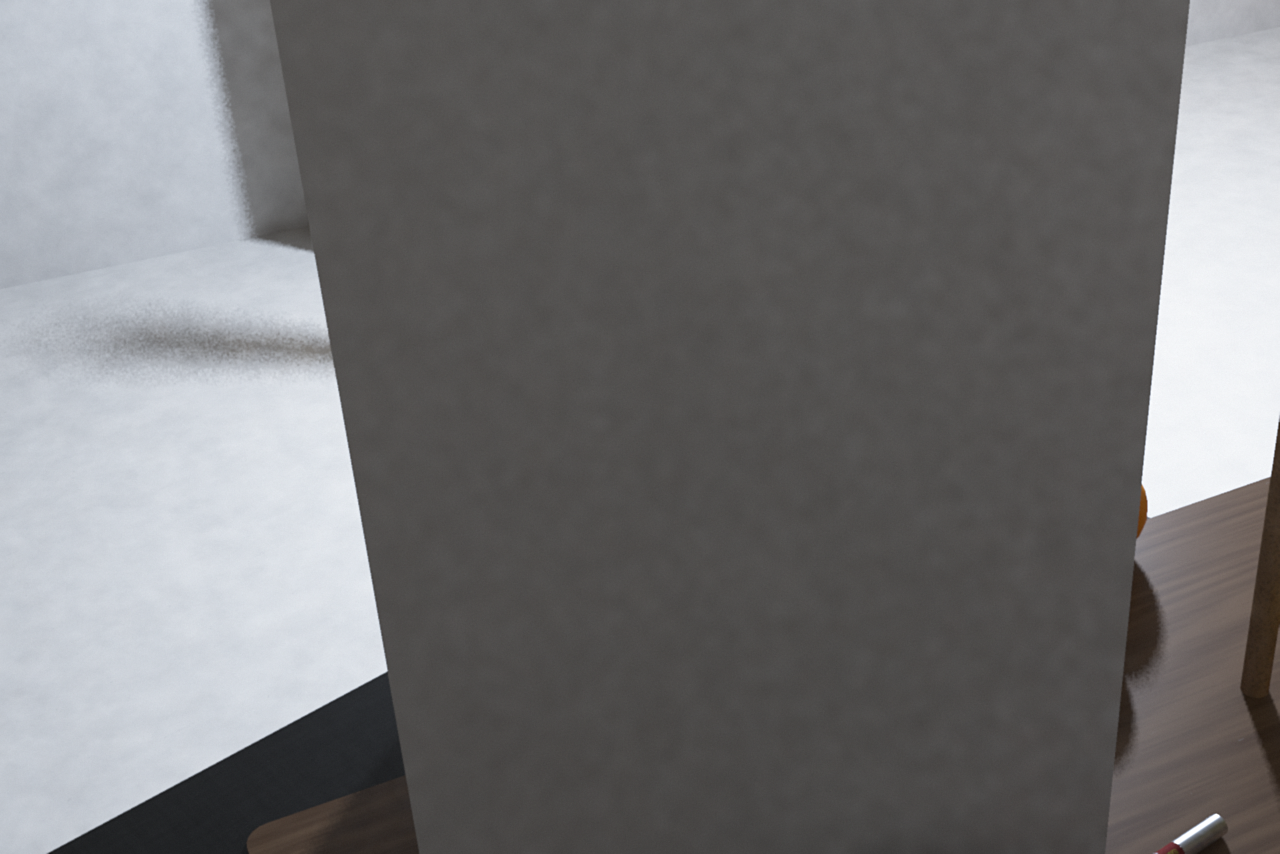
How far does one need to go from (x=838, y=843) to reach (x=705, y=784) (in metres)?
0.065

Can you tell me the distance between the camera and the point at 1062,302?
572 millimetres

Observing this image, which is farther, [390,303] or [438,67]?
[390,303]

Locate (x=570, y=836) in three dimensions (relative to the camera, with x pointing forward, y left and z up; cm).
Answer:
(67.4, 2.7, -16.1)

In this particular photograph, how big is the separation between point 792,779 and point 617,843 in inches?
2.93

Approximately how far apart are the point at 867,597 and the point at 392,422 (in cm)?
18.6

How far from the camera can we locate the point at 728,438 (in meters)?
0.588

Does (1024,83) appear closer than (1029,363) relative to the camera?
Yes

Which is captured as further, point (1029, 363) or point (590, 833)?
point (590, 833)

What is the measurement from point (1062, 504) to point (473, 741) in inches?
9.25

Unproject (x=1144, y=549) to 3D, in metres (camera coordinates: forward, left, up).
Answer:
(1.034, -0.305, -0.074)

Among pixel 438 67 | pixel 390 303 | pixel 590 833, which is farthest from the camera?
pixel 590 833

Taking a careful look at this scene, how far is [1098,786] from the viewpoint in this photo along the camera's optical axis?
0.683 m

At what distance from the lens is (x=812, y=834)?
0.684 m

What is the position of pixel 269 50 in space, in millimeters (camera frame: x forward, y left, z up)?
(3018, 653, 663)

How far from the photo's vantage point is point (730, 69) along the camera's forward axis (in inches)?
20.58

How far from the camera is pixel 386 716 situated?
948 mm

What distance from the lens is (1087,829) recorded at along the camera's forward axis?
2.279 ft

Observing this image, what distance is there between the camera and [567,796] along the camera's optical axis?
2.178ft

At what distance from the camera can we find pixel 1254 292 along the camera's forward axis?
2.717m

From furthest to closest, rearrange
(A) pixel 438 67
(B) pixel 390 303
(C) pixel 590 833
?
(C) pixel 590 833, (B) pixel 390 303, (A) pixel 438 67

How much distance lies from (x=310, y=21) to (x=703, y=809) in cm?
34.0

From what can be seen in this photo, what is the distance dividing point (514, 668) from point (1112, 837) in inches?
14.08
